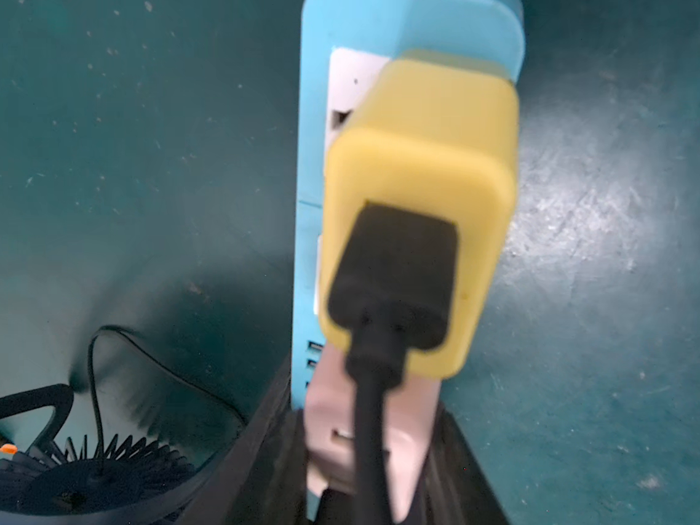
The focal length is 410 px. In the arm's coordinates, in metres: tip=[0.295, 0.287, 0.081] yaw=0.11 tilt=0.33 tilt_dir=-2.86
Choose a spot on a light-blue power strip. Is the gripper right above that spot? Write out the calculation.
Light-blue power strip: at (381, 12)
Spot straight below the gripper: (416, 251)
Gap right in the image: about -0.005 m
Gap up in the image: about 0.080 m
Image right, in the arm's axes = (cos(yaw), sin(yaw)) = (cos(0.11), sin(0.11)) = (0.994, 0.110)
Image up, in the arm's axes = (-sin(yaw), cos(yaw)) = (-0.110, 0.994)
Move = gap right * image right + gap up * image up = -0.005 * (0.994, 0.110) + 0.080 * (-0.110, 0.994) = (-0.014, 0.079) m
New position = tip + move = (0.295, 0.287) + (-0.014, 0.079) = (0.281, 0.366) m
Distance to move = sqrt((-0.014)^2 + 0.079^2) = 0.080 m
Lined up (within 0.02 m)? 0.080 >= 0.02, so no
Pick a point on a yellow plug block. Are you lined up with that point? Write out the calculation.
Yellow plug block: at (422, 152)
Spot straight below the gripper: (416, 251)
Gap right in the image: about 0.010 m
Gap up in the image: about 0.067 m
Image right, in the arm's axes = (cos(yaw), sin(yaw)) = (cos(0.11), sin(0.11)) = (0.994, 0.110)
Image up, in the arm's axes = (-sin(yaw), cos(yaw)) = (-0.110, 0.994)
Move = gap right * image right + gap up * image up = 0.010 * (0.994, 0.110) + 0.067 * (-0.110, 0.994) = (0.003, 0.068) m
New position = tip + move = (0.295, 0.287) + (0.003, 0.068) = (0.298, 0.355) m
Distance to move = sqrt(0.003^2 + 0.068^2) = 0.068 m
Lined up (within 0.02 m)? 0.068 >= 0.02, so no
